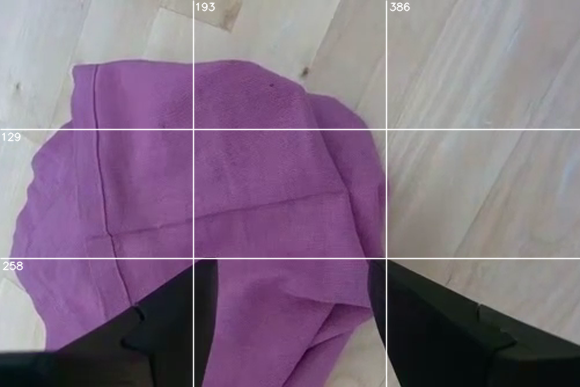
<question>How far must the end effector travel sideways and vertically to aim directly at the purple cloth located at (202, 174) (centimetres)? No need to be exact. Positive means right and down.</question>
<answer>-4, -1</answer>
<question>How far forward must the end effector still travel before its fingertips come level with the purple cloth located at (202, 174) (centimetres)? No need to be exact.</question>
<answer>6</answer>
